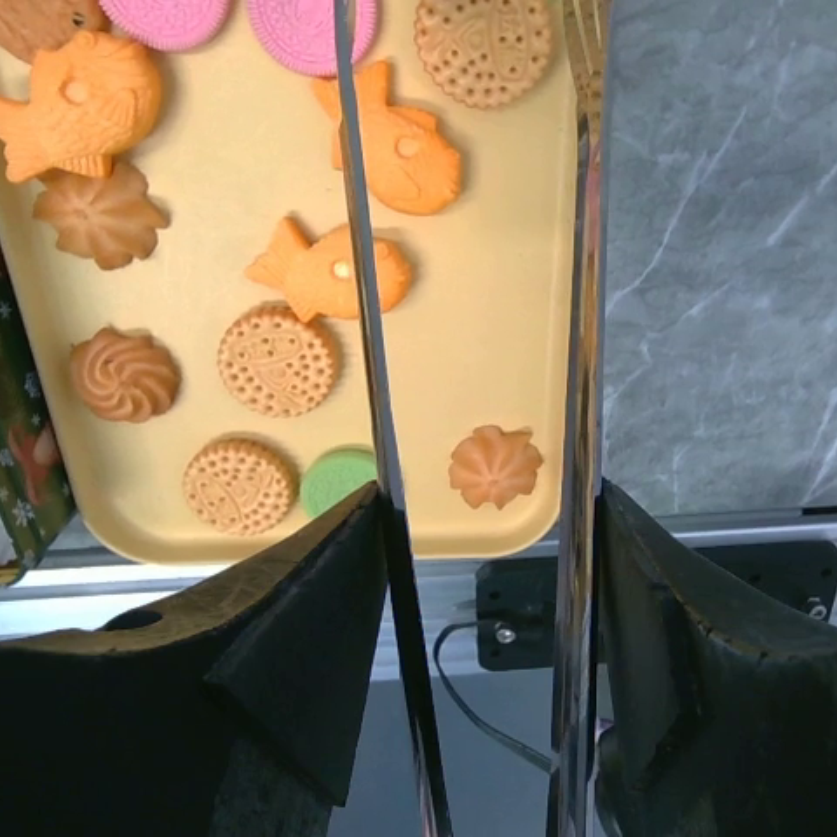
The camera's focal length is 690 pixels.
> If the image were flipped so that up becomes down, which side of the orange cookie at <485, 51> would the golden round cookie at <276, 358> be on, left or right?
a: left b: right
a
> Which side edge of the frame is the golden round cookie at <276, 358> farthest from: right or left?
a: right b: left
a
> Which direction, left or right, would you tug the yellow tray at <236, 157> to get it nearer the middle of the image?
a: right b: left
a
